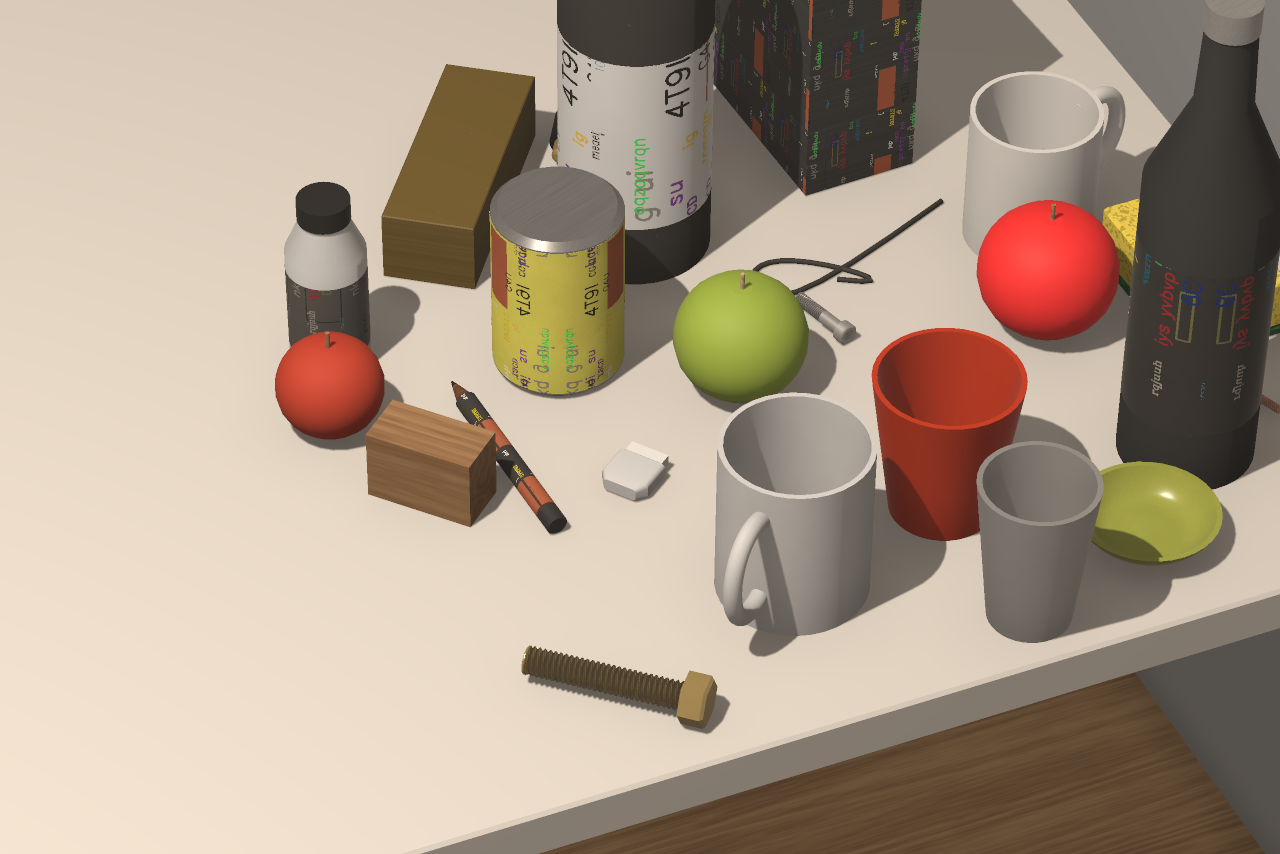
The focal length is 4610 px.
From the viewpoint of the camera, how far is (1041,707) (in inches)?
139.00

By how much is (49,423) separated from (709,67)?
41.5 cm

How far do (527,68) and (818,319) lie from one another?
295mm

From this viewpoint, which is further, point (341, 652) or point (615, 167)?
point (615, 167)

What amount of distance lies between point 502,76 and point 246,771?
0.541 meters

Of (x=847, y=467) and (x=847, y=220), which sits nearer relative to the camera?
(x=847, y=467)

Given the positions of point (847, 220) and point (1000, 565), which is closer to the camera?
point (1000, 565)

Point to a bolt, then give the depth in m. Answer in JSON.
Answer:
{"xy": [827, 319], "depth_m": 2.599}

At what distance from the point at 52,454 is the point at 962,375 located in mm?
498

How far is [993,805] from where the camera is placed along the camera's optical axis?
345.3cm

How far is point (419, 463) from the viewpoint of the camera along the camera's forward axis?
2.467m

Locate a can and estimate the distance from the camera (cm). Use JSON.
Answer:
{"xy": [557, 280], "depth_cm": 250.2}

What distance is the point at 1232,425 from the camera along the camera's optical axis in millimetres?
2481

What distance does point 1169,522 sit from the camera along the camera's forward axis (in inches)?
97.69

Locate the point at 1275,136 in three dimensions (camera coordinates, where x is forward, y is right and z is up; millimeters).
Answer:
(3094, 426, 195)

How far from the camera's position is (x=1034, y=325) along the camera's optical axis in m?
2.567

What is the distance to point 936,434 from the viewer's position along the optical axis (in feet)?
7.908

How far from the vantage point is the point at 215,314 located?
261.3cm

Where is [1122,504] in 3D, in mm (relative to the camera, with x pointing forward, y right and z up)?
(2491, 261, -42)
